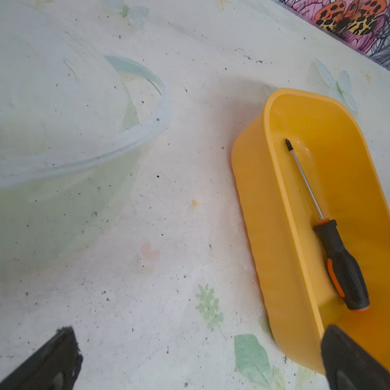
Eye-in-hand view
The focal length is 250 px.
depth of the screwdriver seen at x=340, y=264 Around 29.2 centimeters.
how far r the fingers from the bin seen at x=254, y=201 roughly 15.7 centimeters
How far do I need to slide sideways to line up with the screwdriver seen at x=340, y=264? Roughly 16.5 centimeters to the right for the screwdriver seen at x=340, y=264.
